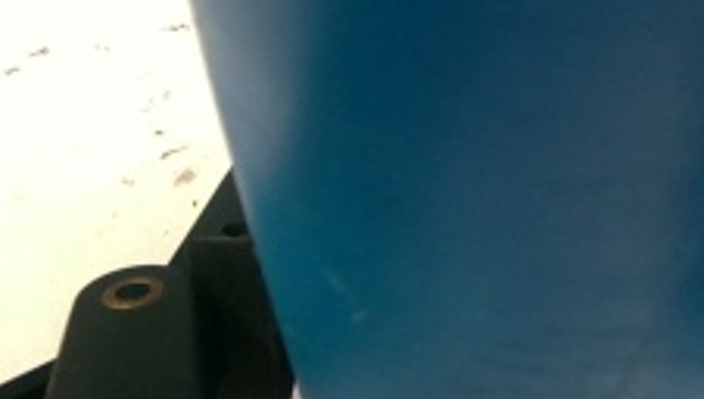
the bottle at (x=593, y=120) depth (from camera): 4.0 cm
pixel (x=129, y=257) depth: 18.4 cm
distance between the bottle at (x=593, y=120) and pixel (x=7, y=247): 18.2 cm
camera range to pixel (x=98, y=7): 24.0 cm
